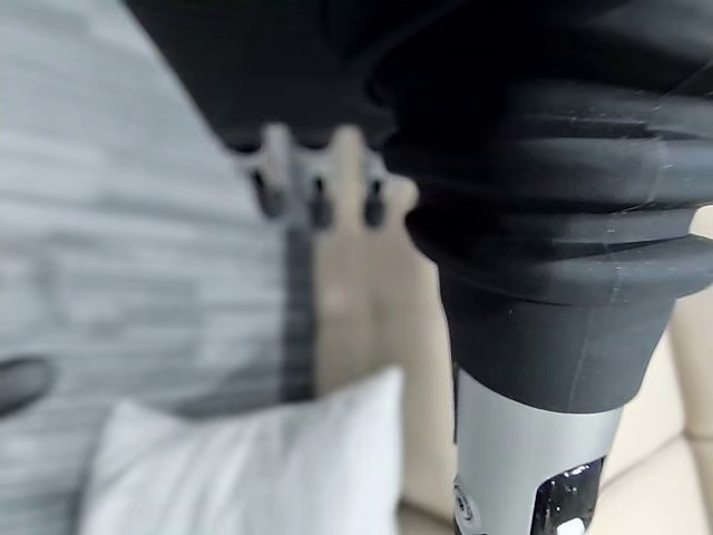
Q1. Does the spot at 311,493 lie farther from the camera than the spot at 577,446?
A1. yes

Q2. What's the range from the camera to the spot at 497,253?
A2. 68 millimeters

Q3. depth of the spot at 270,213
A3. 166 millimeters

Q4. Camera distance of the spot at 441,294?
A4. 88 millimeters

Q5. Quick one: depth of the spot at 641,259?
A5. 64 millimeters

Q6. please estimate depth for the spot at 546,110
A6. 56 millimeters

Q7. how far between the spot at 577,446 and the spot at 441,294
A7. 48 millimeters

